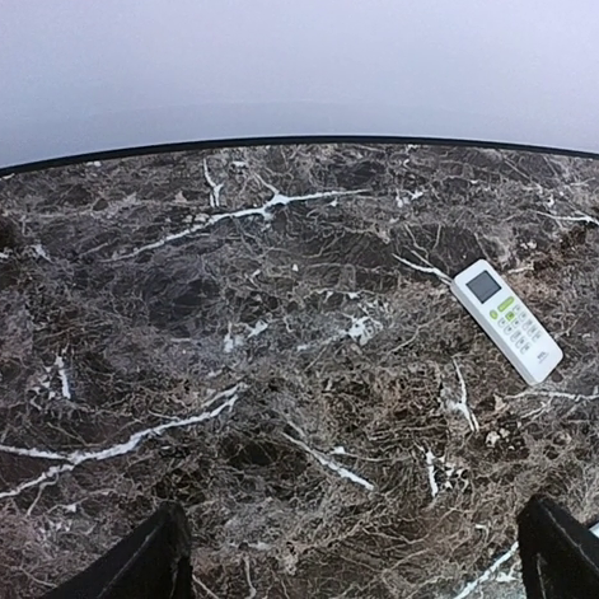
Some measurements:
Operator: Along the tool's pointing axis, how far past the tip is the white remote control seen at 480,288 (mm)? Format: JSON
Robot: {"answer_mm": 338}
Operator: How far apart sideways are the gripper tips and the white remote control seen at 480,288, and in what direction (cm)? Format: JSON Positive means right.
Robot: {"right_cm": 13.2}
